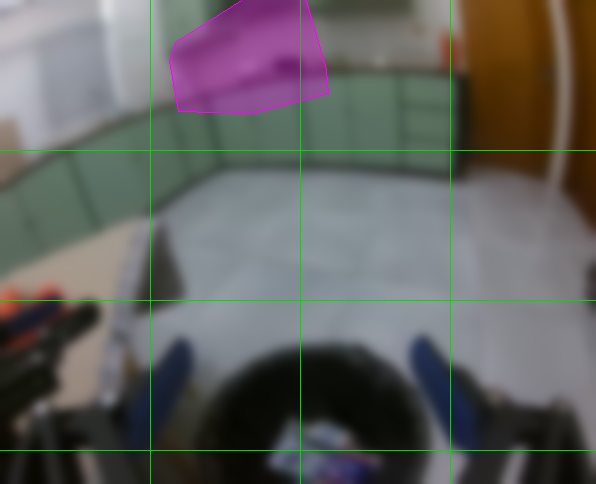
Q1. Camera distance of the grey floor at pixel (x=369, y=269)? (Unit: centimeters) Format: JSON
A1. {"answer_cm": 106.3}

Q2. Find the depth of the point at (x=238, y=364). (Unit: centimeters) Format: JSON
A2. {"answer_cm": 76.6}

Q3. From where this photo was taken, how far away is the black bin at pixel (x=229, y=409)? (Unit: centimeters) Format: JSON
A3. {"answer_cm": 37.9}

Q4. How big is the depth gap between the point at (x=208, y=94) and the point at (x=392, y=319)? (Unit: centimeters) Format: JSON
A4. {"answer_cm": 134.7}

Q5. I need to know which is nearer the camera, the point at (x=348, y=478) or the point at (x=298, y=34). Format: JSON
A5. {"answer": "point at (x=348, y=478)"}

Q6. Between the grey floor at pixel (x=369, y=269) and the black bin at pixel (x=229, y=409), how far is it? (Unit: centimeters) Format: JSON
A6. {"answer_cm": 80.5}

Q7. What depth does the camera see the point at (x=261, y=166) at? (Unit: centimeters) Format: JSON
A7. {"answer_cm": 241.5}

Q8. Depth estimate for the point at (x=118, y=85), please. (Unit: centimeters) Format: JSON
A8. {"answer_cm": 182.6}

